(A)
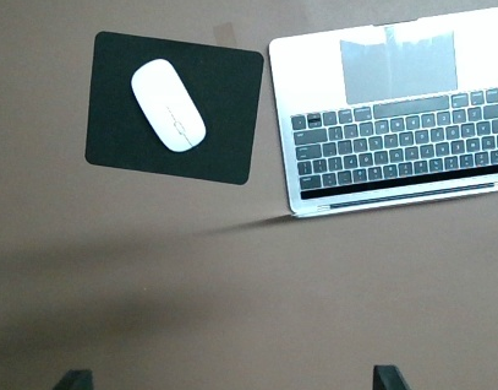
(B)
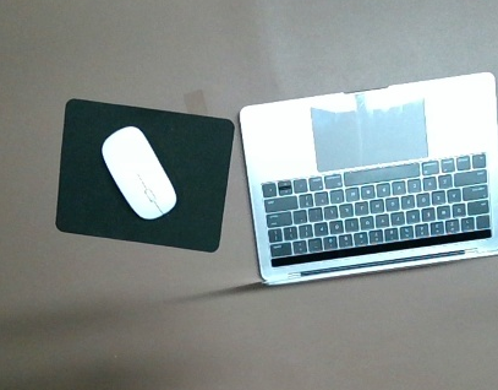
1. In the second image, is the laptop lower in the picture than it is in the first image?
yes
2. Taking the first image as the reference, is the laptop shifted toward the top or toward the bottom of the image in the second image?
toward the bottom
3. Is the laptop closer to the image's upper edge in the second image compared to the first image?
no
